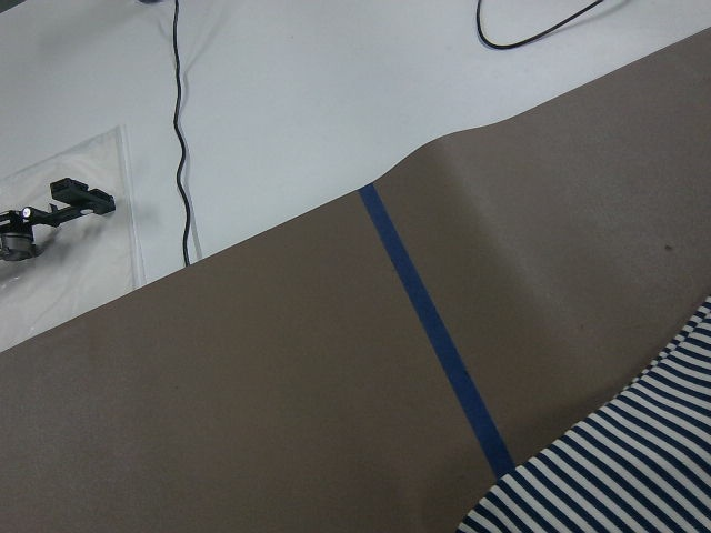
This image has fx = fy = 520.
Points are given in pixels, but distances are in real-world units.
Prompt: Could you work out the distance between the spot at (584, 431) and the spot at (522, 227)? Answer in a sentence.
Response: The distance is about 4.4 inches.

Prompt: From where the camera sits, does the spot at (392, 64) lie nearer than the spot at (644, 418)?
Response: no

Prompt: The spot at (644, 418) and the spot at (426, 368): distance? Answer in a sentence.
Response: It's about 3.8 inches.

Prompt: In this picture, how far from the camera is the spot at (584, 431)? Answer in a sentence.
Response: I'd estimate 8.5 inches.

Prompt: The spot at (426, 368) — depth? Tell me briefly.
Response: About 10.2 inches.

Prompt: Let me check the distance from the spot at (392, 64) to the spot at (333, 83). Tell me briefly.
Response: Looks like 2.4 inches.

Prompt: Which of these two is further from the camera: the spot at (604, 495), the spot at (522, 227)? Answer in a sentence.
Response: The spot at (522, 227), it's more distant.

Prompt: How far is the spot at (333, 83) from where the picture was taken? Tell me briefly.
Response: Approximately 20.8 inches.

